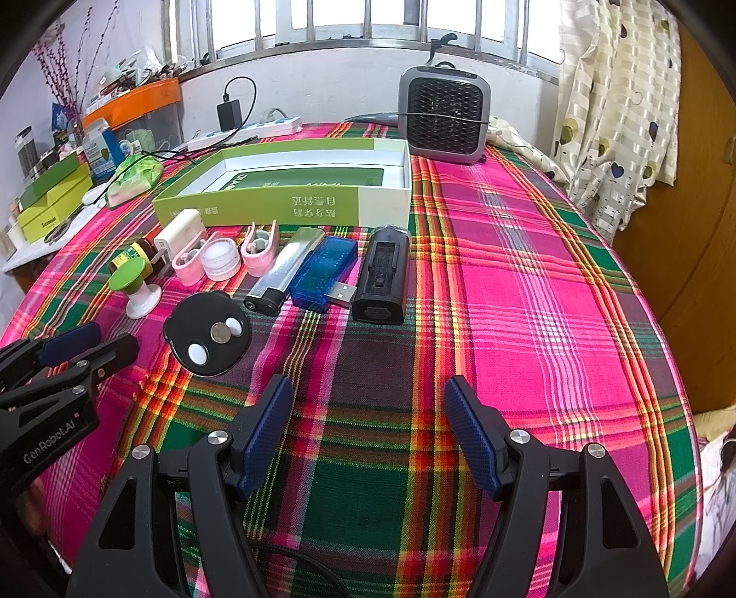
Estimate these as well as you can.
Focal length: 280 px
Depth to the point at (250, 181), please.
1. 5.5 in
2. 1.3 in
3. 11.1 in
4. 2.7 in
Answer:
3
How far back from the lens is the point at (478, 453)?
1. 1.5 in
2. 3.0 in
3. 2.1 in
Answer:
2
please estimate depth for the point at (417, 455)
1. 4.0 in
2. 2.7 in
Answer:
1
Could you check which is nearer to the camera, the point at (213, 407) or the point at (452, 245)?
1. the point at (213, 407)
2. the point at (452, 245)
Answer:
1
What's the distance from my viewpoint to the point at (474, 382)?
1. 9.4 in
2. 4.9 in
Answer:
2
